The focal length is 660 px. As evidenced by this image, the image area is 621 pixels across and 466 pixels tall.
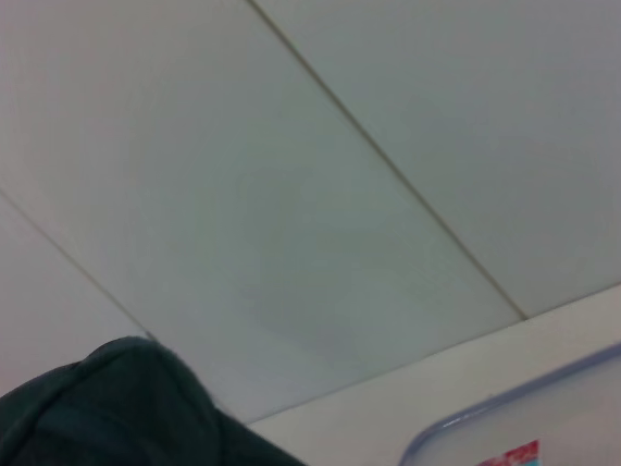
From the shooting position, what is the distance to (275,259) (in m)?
0.53

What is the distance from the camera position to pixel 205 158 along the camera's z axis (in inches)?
19.63

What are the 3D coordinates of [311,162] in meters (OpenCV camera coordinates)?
(0.001, -0.049, 0.457)

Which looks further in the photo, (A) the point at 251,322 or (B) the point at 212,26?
(A) the point at 251,322

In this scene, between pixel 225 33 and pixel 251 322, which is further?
pixel 251 322

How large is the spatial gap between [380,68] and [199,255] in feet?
0.82

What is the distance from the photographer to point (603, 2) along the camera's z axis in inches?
12.65

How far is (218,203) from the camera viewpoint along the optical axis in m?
0.52

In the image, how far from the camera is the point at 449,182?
1.367 ft

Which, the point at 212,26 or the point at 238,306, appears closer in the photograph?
the point at 212,26

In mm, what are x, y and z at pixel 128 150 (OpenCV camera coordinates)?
(-144, -65, 530)

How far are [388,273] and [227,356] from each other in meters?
0.23

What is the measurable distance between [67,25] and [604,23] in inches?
14.05

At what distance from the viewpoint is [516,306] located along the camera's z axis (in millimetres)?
448

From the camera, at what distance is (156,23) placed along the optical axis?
1.463 ft

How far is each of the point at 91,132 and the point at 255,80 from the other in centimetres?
17.2

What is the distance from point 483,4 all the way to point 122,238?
15.24 inches

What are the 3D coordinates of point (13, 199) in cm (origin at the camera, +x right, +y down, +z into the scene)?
(-28.5, -3.2, 64.6)

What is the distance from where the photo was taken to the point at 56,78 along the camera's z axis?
0.52 m

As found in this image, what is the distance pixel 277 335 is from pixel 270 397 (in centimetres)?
9.5

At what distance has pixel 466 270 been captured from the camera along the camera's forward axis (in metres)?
0.45
